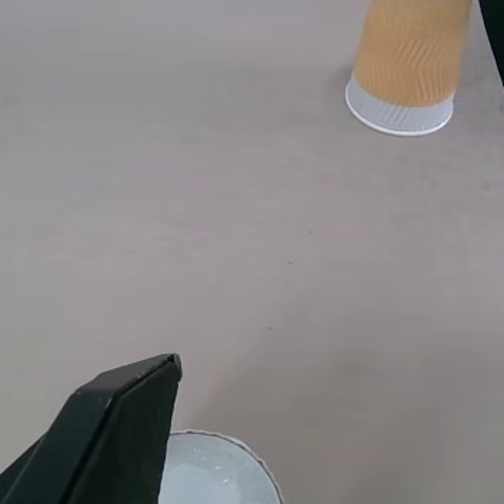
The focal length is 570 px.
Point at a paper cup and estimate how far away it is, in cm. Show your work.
Location: (400, 90)
Endpoints: (358, 50), (459, 70)
Span in the image = √((459 − 358)² + (70 − 50)²) = 103 px
Physical span ≈ 6.3 cm
Distance = focal length × physical span / span in the image = 570 × 6.3 / 103 = 34.9 cm
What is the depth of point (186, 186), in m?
0.320
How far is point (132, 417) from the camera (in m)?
0.079
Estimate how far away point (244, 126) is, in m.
0.353
